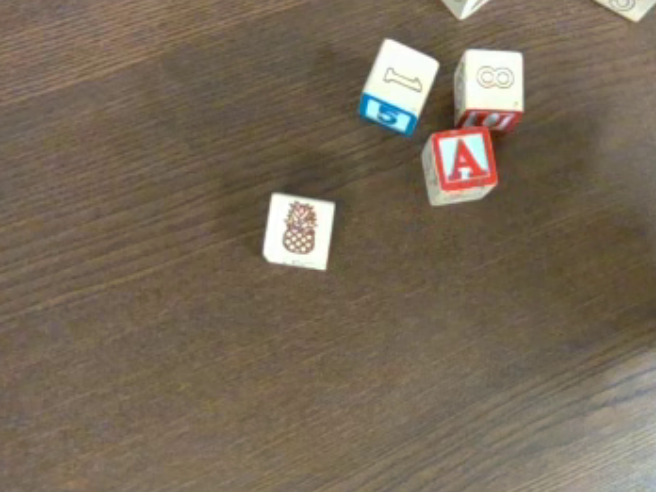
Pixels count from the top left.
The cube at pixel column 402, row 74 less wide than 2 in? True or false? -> True.
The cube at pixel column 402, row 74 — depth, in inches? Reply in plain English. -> From the viewpoint of this photo, the cube at pixel column 402, row 74 is 11.8 in away.
